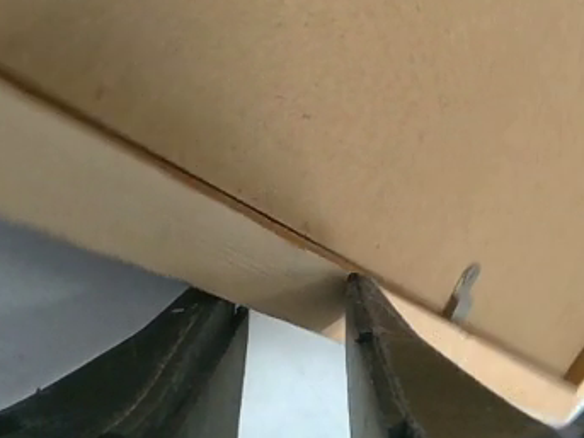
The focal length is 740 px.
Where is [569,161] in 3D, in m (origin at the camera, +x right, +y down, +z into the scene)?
(0.085, -0.018, 0.222)

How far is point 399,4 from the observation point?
14.4cm

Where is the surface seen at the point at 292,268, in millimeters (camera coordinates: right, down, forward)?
(0, 10, 149)

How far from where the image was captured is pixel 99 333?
0.141 m

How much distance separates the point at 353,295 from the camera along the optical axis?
0.131m

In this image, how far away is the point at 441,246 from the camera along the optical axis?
0.200 meters

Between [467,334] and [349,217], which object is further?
[467,334]

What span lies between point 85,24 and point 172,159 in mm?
30

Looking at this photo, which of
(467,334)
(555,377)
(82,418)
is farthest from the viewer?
(555,377)

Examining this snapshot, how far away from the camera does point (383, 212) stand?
0.176 metres

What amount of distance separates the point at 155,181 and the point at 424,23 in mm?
69

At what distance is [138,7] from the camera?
111 millimetres

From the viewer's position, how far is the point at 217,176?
138 millimetres

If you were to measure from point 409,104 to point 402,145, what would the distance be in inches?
0.39

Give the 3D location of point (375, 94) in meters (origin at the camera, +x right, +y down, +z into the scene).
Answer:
(0.018, -0.026, 0.153)

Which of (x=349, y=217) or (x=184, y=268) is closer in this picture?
(x=184, y=268)

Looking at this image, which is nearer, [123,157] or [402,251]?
[123,157]

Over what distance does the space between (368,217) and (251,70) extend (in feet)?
0.184

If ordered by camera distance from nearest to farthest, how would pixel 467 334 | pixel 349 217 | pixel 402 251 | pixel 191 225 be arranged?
pixel 191 225 < pixel 349 217 < pixel 402 251 < pixel 467 334

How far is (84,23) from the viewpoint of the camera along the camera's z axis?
10.7 centimetres

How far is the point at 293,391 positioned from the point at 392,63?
0.298 feet

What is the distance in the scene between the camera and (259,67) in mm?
131

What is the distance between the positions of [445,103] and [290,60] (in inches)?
1.96
